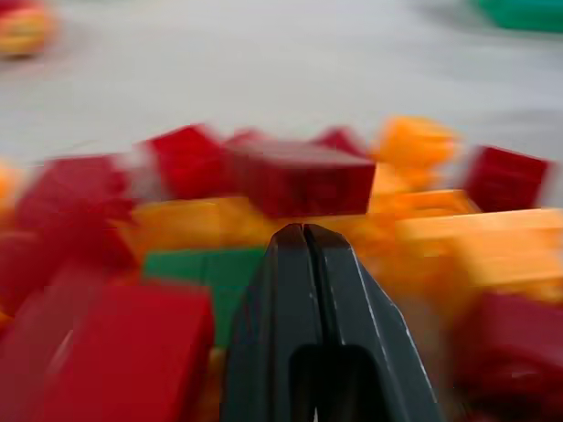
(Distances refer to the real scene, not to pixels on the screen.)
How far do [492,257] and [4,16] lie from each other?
0.344m

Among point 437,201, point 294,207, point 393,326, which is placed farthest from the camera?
point 437,201

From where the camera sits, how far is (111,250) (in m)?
0.121

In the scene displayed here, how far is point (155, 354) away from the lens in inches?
2.57

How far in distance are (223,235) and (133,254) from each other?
0.032 m

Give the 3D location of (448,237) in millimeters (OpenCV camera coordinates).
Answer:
(57, 9, 122)

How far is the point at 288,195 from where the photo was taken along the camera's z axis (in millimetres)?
101

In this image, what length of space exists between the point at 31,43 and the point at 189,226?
0.258 meters

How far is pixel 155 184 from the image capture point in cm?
14.9

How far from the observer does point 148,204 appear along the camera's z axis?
131 millimetres

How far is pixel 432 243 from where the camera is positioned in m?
0.123

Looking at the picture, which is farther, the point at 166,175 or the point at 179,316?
the point at 166,175

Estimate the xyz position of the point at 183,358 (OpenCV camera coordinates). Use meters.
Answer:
(-0.018, 0.027, 0.065)

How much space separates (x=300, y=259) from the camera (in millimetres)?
70

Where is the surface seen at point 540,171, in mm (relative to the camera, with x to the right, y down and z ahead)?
(108, -17, 150)

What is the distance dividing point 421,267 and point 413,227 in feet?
0.047

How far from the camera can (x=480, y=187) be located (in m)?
0.155

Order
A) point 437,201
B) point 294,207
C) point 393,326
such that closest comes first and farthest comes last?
point 393,326, point 294,207, point 437,201

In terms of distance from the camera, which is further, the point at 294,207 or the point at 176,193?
the point at 176,193

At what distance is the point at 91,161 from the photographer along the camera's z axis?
14.5 cm

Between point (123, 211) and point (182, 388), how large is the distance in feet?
0.263

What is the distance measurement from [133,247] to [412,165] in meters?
0.119

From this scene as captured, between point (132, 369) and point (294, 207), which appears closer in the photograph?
point (132, 369)
